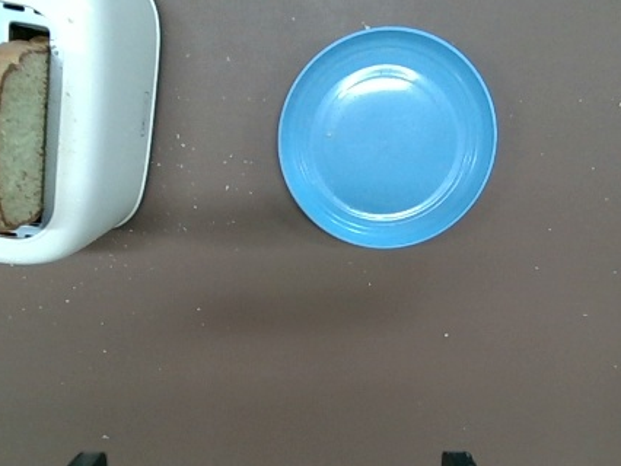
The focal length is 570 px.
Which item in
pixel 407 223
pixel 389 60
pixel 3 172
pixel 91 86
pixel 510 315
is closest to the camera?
pixel 3 172

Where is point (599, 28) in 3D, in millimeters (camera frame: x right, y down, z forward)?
(266, -188, 521)

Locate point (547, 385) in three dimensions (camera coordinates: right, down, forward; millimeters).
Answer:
(257, 165, 603)

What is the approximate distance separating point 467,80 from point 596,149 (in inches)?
6.01

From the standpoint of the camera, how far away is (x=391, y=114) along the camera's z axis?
1.727 ft

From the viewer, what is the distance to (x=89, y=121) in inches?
14.71

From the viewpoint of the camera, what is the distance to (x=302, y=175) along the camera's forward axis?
0.532 metres

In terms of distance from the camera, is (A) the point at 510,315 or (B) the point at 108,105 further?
(A) the point at 510,315

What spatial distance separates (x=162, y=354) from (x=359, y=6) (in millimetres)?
390

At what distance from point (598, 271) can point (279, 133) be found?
1.163 feet

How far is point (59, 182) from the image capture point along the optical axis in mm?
376

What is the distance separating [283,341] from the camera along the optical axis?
1.912 feet

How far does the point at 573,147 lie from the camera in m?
0.546

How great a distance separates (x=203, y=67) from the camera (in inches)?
20.43

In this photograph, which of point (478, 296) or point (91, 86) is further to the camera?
point (478, 296)

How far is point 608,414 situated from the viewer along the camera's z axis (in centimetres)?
61.4

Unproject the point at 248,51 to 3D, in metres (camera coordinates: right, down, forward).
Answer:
(-0.056, -0.164, 0.517)

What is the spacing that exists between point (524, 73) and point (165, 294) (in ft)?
1.334

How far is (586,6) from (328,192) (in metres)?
0.290

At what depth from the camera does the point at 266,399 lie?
1.961 feet

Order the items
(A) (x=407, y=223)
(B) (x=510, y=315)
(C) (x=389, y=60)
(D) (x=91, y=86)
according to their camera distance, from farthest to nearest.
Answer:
(B) (x=510, y=315)
(A) (x=407, y=223)
(C) (x=389, y=60)
(D) (x=91, y=86)

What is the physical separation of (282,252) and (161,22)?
0.239 m
